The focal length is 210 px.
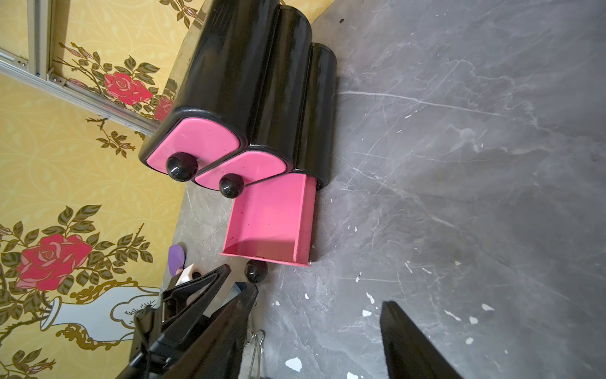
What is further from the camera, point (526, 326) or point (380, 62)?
point (380, 62)

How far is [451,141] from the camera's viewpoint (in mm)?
202

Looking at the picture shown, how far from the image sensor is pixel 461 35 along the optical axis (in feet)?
0.75

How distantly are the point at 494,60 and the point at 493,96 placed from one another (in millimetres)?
37

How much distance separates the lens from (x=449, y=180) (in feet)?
0.63

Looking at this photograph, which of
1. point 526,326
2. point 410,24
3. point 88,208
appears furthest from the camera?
point 88,208

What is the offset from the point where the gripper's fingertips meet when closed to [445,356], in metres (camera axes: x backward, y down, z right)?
(-0.064, 0.065, 0.101)

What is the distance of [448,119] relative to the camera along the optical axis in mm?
210

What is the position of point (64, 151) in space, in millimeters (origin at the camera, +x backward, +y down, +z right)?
(-574, -97, -659)

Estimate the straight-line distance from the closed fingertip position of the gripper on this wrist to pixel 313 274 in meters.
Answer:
0.17

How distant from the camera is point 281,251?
292 millimetres

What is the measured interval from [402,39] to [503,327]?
0.30m

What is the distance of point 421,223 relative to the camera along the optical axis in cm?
19.7

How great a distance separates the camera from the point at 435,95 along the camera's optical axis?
0.23 m

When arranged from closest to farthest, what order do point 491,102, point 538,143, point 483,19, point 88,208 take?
point 538,143 → point 491,102 → point 483,19 → point 88,208

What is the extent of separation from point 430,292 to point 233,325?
164 millimetres

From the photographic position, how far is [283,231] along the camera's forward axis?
1.000 feet

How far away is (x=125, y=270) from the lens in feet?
2.01

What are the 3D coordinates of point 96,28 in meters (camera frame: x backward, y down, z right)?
(-0.487, -0.343, -0.486)

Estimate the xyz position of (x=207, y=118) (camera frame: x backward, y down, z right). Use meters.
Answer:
(-0.178, -0.056, -0.085)

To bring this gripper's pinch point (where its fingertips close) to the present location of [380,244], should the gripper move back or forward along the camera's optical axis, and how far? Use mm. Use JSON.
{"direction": "forward", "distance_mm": 122}

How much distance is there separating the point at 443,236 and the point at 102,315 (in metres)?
0.80

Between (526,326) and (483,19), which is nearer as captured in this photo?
(526,326)

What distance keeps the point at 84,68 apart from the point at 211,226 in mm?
535

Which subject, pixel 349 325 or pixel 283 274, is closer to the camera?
pixel 349 325

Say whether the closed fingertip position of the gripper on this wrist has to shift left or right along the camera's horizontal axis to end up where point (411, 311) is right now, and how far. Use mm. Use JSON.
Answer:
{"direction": "right", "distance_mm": 87}

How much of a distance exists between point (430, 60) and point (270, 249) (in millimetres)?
299
